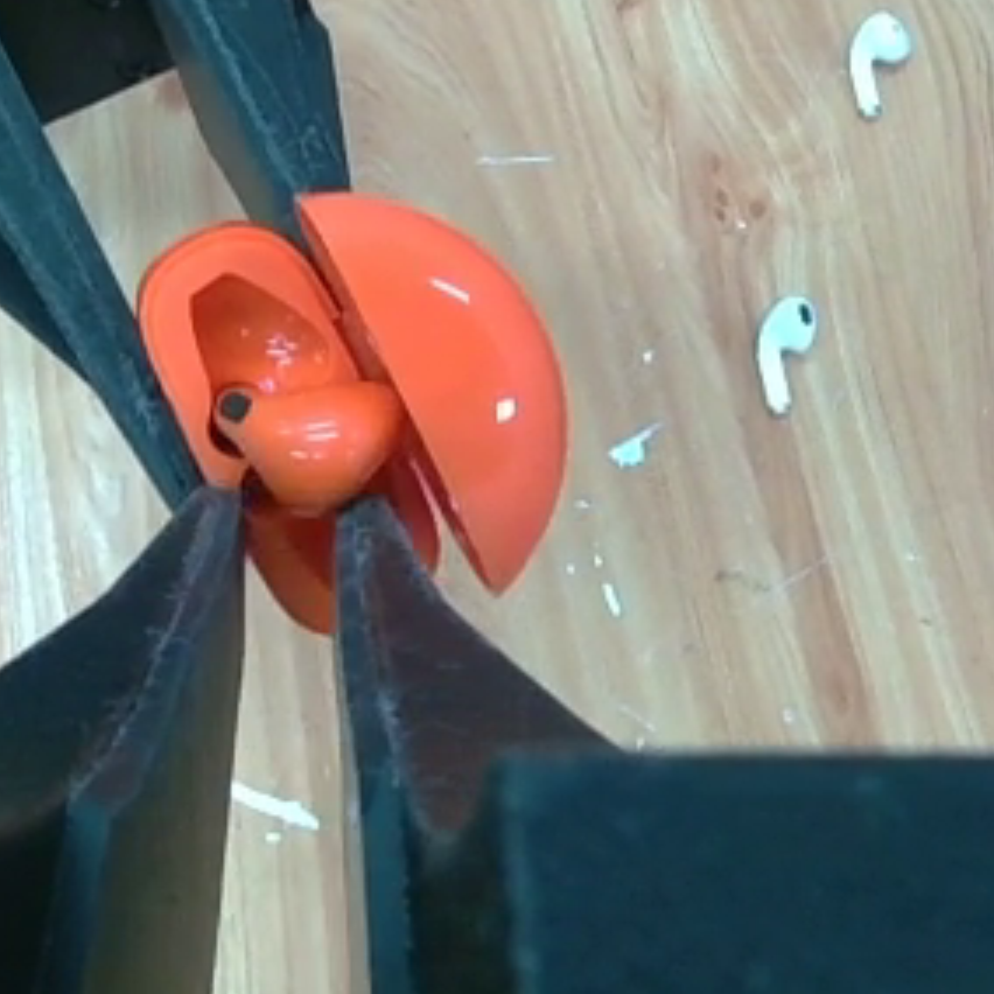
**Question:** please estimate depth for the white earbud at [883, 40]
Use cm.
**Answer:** 41.6 centimeters.

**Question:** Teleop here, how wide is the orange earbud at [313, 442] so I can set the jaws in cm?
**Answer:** 1.7 centimeters.

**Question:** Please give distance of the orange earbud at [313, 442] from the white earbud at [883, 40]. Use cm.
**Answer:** 34.1 centimeters.

